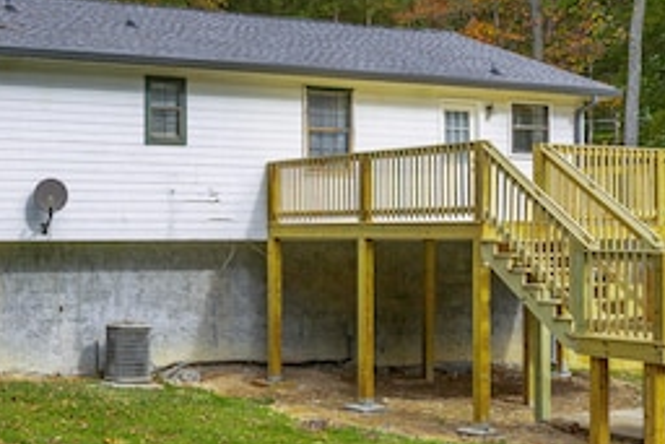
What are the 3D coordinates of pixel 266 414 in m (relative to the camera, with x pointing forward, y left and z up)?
(12.49, 0.75, -2.11)

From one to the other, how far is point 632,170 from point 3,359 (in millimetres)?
8265

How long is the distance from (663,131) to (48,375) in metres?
13.7

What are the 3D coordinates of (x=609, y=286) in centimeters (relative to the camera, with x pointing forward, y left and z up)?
(1135, -258, -60)

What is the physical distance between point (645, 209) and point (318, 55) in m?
5.27

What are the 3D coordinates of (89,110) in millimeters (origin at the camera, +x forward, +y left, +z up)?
(14670, 3246, 1497)

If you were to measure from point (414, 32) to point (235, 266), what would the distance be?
279 inches

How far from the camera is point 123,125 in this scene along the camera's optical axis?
15.0m

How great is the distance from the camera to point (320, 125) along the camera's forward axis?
56.1ft

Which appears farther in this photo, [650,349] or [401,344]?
[401,344]

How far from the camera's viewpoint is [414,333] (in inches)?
731

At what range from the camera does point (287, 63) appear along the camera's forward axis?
16.1 m

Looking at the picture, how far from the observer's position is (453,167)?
13361mm

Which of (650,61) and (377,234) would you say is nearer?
(377,234)

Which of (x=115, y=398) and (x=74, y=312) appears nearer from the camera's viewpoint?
(x=115, y=398)

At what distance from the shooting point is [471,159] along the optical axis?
13126 millimetres

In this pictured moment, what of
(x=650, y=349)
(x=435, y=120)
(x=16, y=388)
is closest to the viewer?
(x=650, y=349)

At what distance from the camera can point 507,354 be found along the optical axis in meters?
19.7

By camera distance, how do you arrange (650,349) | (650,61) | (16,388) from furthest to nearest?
(650,61) → (16,388) → (650,349)

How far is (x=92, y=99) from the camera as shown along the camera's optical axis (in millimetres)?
14691

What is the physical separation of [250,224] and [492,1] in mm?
16877

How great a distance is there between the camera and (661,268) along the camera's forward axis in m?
10.7

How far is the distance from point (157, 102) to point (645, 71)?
16444 mm
